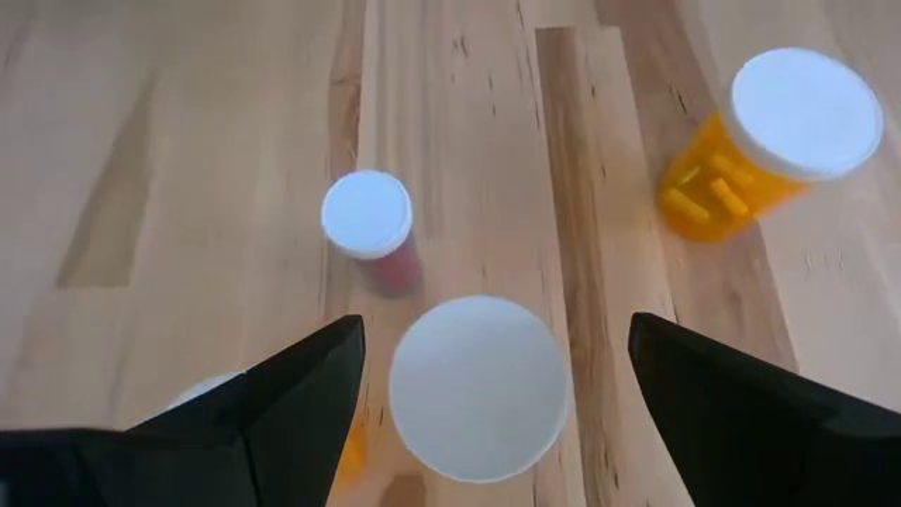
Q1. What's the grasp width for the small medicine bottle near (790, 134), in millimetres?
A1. Edge to edge, the small medicine bottle near (790, 134) spans 41 mm.

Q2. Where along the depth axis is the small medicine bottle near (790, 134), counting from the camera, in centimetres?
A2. The small medicine bottle near (790, 134) sits 13.6 cm from the camera.

